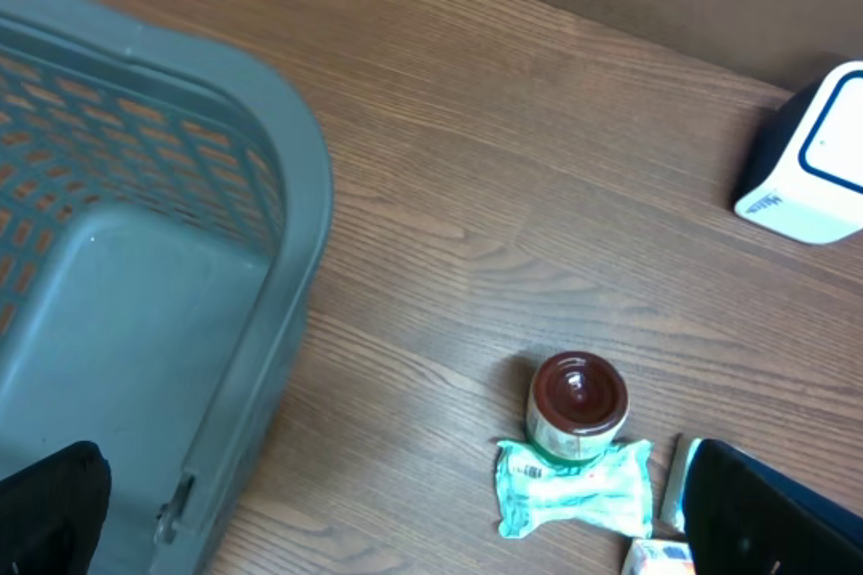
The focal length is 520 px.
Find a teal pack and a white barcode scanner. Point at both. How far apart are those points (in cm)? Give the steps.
Teal pack: at (596, 492), depth ≈ 40.9 cm
White barcode scanner: at (817, 176), depth ≈ 41.6 cm
Offset across the image ≈ 31.2 cm
Depth offset = 41.6 − 40.9 = 0.7 cm
Distance = √(offset across the image² + depth offset²) = √(31.2² + 0.7²) = 31.2 cm
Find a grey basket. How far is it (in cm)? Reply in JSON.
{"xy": [99, 182], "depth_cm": 41.3}
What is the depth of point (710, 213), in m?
0.48
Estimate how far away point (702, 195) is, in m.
0.48
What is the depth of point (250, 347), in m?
0.19
